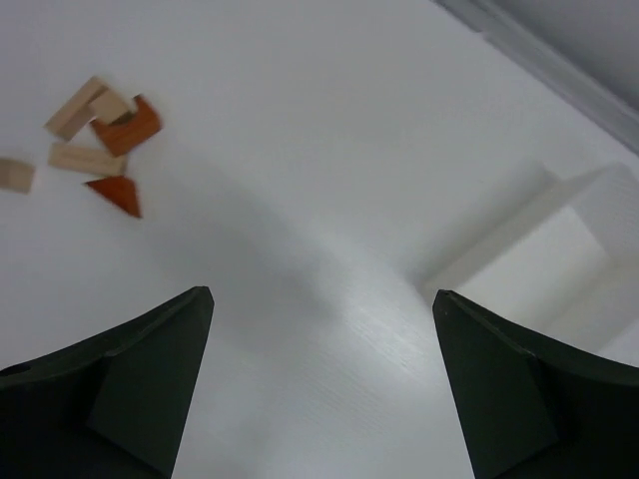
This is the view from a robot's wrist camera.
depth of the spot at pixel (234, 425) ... 0.41 meters
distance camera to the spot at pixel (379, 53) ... 0.44 meters
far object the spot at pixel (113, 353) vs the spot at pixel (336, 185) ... the spot at pixel (336, 185)
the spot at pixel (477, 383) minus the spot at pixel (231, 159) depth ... -0.31 meters
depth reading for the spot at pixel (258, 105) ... 0.43 meters
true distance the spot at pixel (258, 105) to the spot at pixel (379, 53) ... 0.15 meters
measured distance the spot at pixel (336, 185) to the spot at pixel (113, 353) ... 0.36 meters
